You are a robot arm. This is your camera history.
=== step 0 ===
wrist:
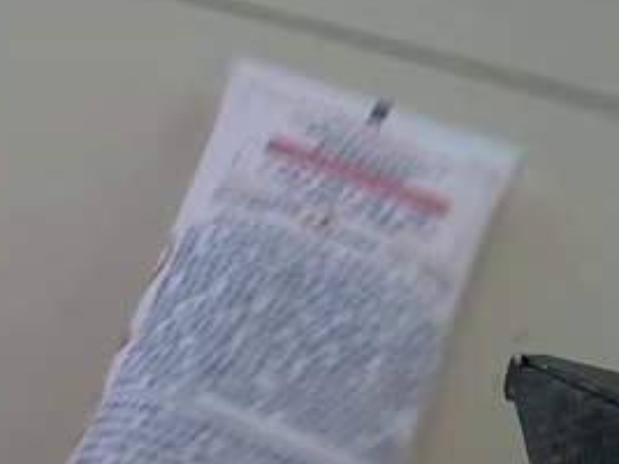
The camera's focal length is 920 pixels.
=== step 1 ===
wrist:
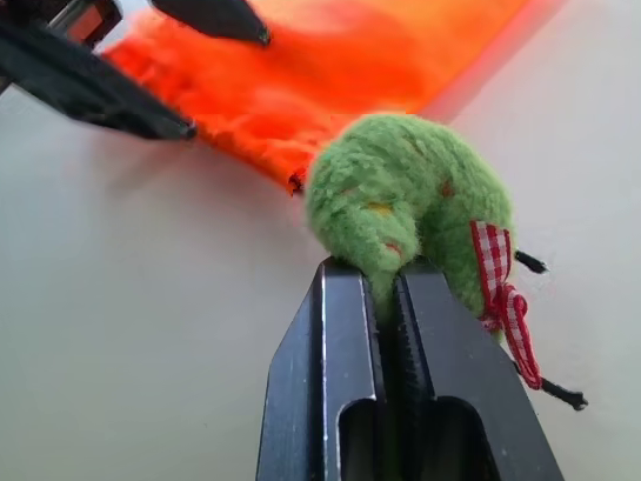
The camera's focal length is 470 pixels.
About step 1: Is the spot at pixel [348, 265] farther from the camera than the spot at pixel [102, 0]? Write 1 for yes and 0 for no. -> 0
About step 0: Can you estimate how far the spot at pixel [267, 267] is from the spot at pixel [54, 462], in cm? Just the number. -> 5.2
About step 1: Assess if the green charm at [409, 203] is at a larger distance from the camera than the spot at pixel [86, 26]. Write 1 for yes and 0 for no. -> 0
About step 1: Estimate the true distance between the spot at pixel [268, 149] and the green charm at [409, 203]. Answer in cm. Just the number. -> 8.1
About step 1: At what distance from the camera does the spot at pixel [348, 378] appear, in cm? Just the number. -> 6.0
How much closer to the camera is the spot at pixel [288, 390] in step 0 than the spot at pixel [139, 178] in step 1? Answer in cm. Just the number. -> 5.1
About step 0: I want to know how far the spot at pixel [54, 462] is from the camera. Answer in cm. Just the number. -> 13.0
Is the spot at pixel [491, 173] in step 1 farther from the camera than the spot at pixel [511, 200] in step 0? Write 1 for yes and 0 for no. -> 0
